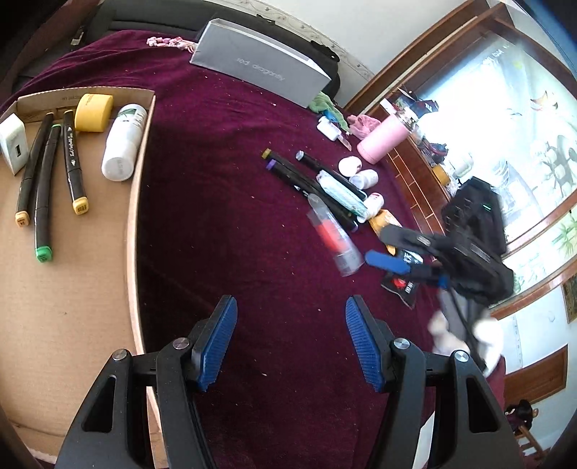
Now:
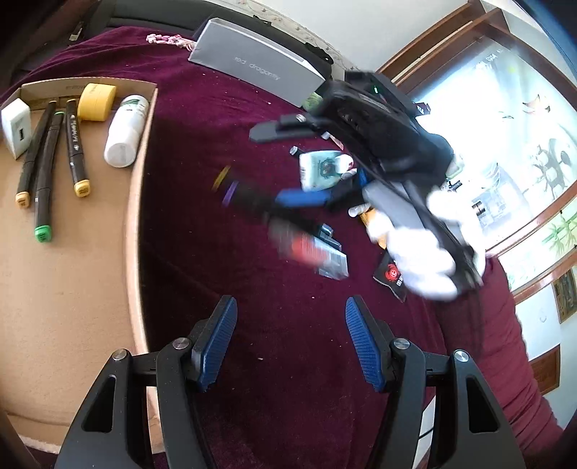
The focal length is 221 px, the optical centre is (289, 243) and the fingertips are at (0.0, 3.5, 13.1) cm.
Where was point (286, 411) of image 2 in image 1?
[289, 424]
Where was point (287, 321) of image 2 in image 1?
[292, 335]
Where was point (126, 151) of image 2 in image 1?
[123, 165]
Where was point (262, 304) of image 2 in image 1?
[266, 318]
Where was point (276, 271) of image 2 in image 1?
[280, 283]
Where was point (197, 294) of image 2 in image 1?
[199, 310]
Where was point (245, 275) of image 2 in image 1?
[248, 287]
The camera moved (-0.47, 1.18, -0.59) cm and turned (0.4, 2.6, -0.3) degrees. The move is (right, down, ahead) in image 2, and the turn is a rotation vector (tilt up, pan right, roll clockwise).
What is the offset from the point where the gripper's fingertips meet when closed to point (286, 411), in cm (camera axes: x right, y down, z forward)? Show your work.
In image 1: (289, 424)
Lens distortion: too large to triangulate
Estimated depth ≈ 13.4 cm
Right of the camera ≈ -0.3 cm
Down from the camera ≈ 12.9 cm
From the fingertips = (right, down, depth) - fingertips = (-0.3, 12.9, 13.4) - (0.0, 3.5, 13.1) = (-0.3, 9.4, 0.3) cm
Between the fingers? no
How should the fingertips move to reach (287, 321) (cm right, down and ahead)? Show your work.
In image 1: (292, 335)
Lens distortion: too large to triangulate
Estimated depth ≈ 17.9 cm
Right of the camera ≈ -0.2 cm
Down from the camera ≈ 6.6 cm
From the fingertips = (right, down, depth) - fingertips = (-0.2, 6.6, 17.9) - (0.0, 3.5, 13.1) = (-0.2, 3.1, 4.8) cm
Between the fingers? no
